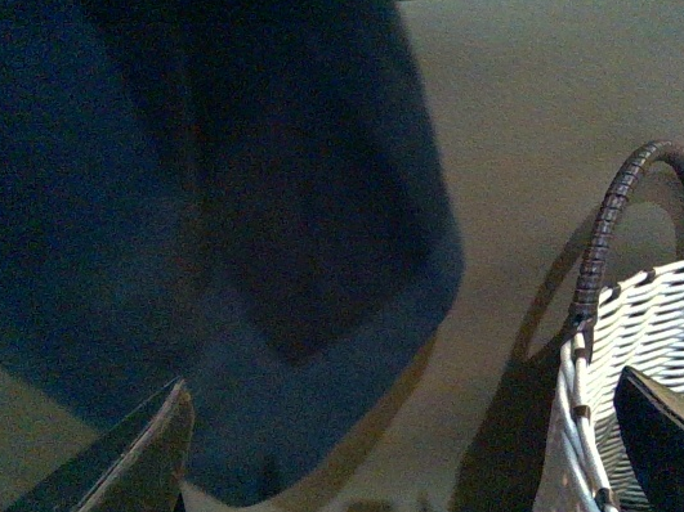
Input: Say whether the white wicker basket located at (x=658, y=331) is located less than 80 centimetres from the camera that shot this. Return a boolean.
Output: true
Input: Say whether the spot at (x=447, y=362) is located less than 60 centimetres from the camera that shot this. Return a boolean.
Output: true
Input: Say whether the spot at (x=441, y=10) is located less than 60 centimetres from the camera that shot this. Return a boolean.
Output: true
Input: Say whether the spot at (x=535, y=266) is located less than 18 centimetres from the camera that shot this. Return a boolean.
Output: false
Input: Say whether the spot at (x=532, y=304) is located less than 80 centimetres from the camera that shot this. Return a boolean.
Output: true
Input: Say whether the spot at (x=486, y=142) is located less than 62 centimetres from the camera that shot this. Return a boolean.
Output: true
